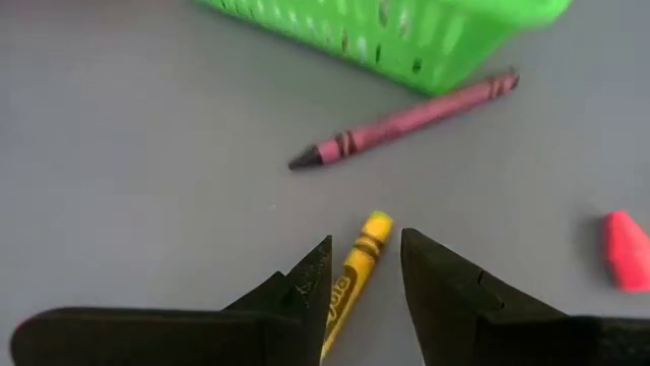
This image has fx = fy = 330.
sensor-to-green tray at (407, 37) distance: 9.9 cm
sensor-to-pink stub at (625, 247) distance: 10.3 cm
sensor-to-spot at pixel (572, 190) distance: 11.7 cm
